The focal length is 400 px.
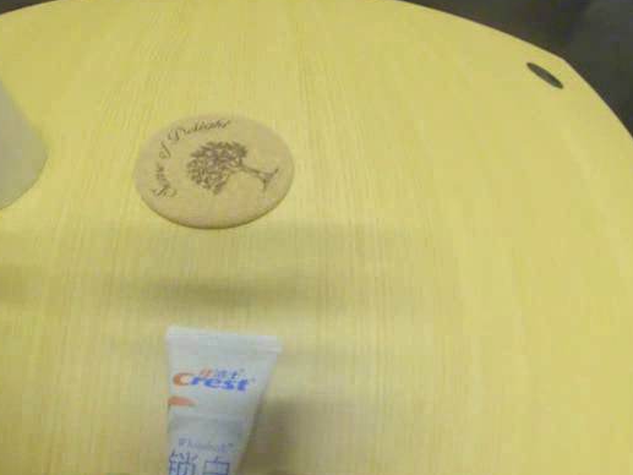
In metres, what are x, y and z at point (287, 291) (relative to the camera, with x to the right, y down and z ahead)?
(-0.014, 0.030, 0.192)

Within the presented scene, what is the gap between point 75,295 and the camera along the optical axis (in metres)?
0.167

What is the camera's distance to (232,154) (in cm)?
23.1

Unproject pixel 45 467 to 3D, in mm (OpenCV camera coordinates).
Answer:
(-119, 117, 118)

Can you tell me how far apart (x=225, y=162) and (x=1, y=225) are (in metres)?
0.143

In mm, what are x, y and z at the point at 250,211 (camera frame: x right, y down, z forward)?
(-35, -16, 212)

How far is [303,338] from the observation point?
0.180 meters

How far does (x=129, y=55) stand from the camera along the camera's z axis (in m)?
0.289

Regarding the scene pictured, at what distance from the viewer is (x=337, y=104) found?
0.277 metres

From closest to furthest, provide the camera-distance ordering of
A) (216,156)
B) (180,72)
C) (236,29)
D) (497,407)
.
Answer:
(497,407), (216,156), (180,72), (236,29)

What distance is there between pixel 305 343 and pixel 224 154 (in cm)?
13.4

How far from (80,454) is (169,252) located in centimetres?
12.4

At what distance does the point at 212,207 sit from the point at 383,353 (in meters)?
0.124

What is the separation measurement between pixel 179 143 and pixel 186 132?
0.012 meters

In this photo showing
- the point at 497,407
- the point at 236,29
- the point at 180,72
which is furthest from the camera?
the point at 236,29

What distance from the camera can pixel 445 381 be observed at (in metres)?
0.183

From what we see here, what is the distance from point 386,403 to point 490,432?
68mm

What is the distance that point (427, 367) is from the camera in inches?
7.27

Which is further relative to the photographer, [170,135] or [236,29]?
[236,29]

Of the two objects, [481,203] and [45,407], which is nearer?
[45,407]

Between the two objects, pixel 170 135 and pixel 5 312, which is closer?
pixel 5 312

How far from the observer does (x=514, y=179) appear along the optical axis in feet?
0.887

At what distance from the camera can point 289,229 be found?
0.693 ft
